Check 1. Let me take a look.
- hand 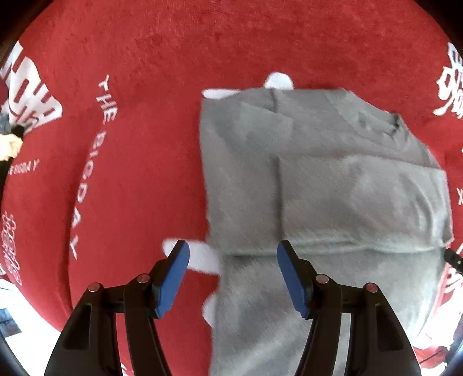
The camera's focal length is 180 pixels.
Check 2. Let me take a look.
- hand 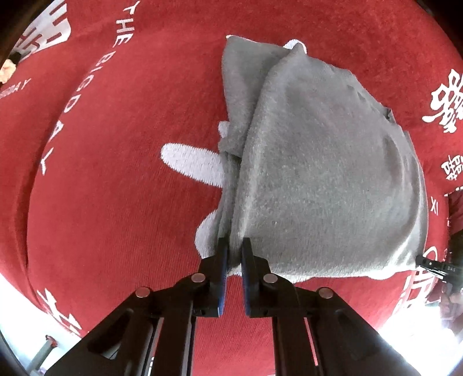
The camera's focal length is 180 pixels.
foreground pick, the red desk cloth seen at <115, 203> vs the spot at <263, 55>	The red desk cloth seen at <115, 203>.
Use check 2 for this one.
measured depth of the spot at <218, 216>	130 mm.
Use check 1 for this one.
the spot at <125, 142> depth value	192 mm.
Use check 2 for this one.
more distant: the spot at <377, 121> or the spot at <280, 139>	The spot at <377, 121>.
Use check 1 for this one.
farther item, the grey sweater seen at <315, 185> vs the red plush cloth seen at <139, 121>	The red plush cloth.
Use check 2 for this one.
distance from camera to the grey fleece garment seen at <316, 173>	135 mm.
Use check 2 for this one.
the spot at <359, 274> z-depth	146 mm.
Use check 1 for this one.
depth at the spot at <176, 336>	134 mm.
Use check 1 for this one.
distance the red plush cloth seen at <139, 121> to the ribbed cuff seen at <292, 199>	210 mm.
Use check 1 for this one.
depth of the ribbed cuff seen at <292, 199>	152 mm.
